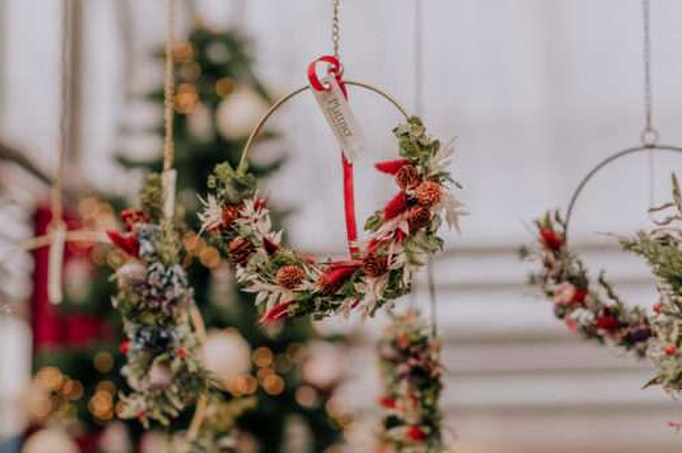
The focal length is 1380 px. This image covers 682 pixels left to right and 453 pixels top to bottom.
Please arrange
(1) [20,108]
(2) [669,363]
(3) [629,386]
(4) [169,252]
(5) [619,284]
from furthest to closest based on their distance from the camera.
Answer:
(3) [629,386]
(5) [619,284]
(1) [20,108]
(4) [169,252]
(2) [669,363]

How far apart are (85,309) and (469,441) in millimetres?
7555

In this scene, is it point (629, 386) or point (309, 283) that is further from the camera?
point (629, 386)

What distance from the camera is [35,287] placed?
24.2 feet

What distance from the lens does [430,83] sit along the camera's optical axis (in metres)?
7.96

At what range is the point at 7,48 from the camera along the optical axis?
22.2 ft

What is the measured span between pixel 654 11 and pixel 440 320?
4.45 meters

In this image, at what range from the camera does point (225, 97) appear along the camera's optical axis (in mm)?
5367

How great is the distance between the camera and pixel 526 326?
11.0m

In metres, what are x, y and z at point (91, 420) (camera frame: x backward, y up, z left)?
(-5.22, -0.74, 0.95)

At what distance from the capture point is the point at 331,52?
7471 mm

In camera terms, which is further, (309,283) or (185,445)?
(185,445)

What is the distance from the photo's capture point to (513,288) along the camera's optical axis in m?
9.65

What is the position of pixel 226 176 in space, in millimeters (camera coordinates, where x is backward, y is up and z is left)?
(-2510, 92, 209)

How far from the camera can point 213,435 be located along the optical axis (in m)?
3.52

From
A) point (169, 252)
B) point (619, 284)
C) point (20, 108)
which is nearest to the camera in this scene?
point (169, 252)

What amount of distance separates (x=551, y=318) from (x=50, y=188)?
4.44m

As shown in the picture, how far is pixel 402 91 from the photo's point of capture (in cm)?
817

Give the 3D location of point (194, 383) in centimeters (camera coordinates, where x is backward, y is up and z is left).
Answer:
(-305, -35, 32)

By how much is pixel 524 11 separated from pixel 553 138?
1223 millimetres

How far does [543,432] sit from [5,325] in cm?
615

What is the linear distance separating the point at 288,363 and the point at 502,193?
3909 millimetres

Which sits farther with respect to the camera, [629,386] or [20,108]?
[629,386]
